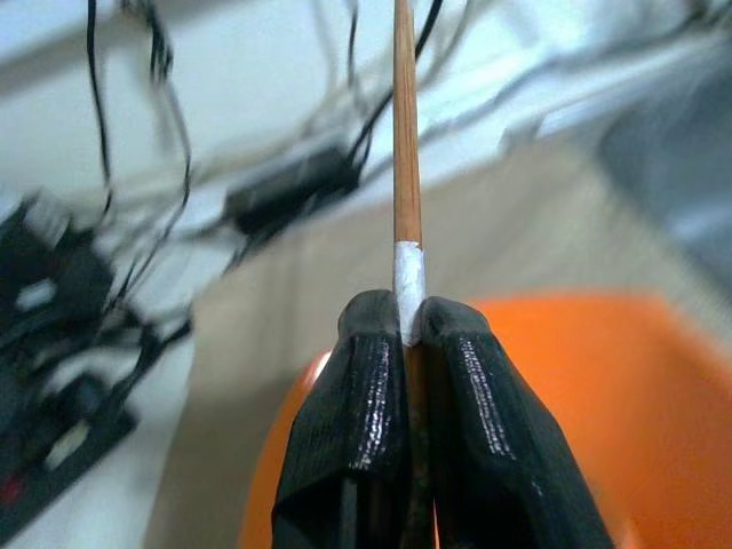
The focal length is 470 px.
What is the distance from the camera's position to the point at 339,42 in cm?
41.9

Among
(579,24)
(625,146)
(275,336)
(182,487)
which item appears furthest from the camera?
(579,24)

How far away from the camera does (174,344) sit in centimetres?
37.2

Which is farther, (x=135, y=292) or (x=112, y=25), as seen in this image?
(x=135, y=292)

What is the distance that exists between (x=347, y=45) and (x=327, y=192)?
0.443 ft

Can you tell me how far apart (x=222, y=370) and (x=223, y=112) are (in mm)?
253

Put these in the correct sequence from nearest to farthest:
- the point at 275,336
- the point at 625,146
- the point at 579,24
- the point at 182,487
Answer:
the point at 182,487 < the point at 275,336 < the point at 625,146 < the point at 579,24

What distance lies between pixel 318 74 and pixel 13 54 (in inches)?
9.81

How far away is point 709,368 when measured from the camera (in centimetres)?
16.9

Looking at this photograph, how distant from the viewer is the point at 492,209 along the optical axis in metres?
0.36

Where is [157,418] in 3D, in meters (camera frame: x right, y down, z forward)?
(-0.150, 0.100, 0.324)

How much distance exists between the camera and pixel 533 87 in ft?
1.55

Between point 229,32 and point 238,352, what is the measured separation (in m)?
0.28

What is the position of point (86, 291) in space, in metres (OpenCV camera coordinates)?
(-0.256, 0.014, 0.413)

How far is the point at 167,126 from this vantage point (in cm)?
43.8

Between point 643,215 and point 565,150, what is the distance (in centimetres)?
9.3

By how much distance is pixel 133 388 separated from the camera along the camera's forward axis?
352 millimetres

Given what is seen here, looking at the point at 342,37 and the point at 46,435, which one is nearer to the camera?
the point at 46,435

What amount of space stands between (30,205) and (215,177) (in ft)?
0.53

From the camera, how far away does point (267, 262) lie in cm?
39.1

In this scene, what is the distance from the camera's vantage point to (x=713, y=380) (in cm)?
16.5

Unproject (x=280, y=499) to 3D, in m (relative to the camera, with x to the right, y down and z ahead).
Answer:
(-0.012, 0.029, 0.059)

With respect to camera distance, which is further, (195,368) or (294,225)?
(294,225)
